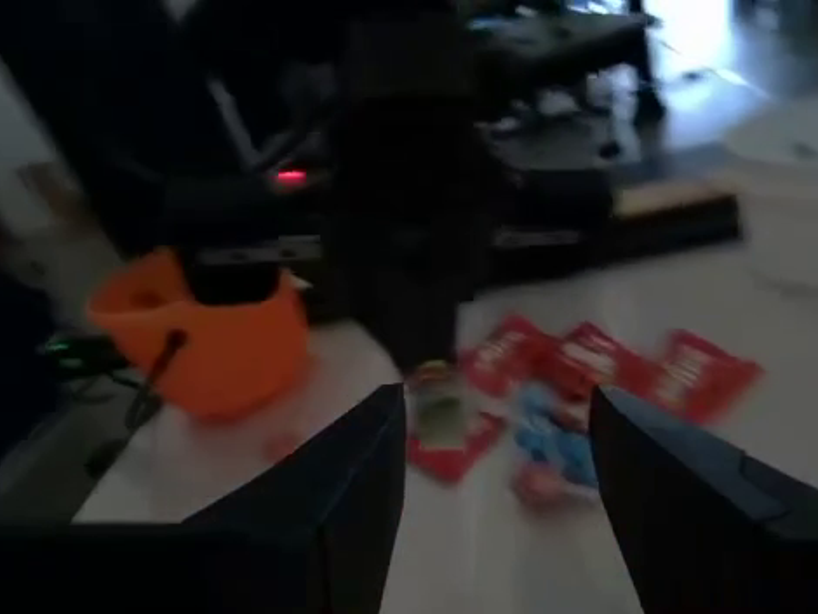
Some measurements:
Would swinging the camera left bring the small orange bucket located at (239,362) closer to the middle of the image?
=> Yes
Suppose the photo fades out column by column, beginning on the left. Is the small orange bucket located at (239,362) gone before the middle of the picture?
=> Yes
